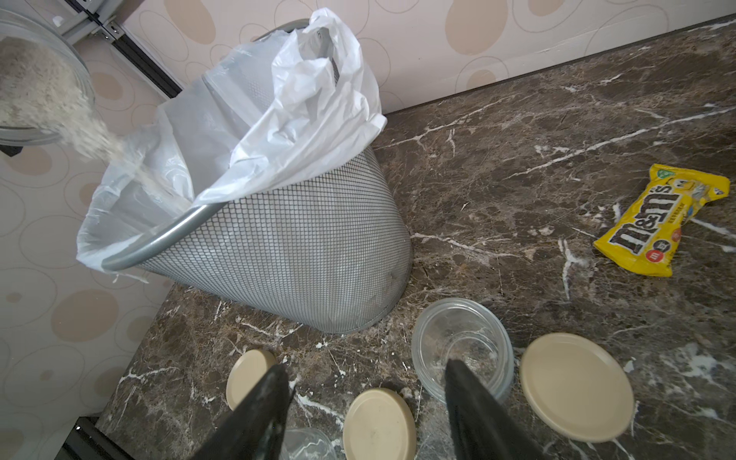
**Could you estimate how far the spot at (x=667, y=424) is from the camera? Report lengths in cm.**
21.1 centimetres

**What's the distance to the spot at (x=255, y=200) from the camera position? Report lengths in cm.**
16.5 centimetres

**What's the camera's distance to the spot at (x=322, y=423)? Report lengths in cm.**
33.0 centimetres

**How far is the spot at (x=255, y=200) from the spot at (x=582, y=290)? Report lengths in cm.**
33.7 centimetres

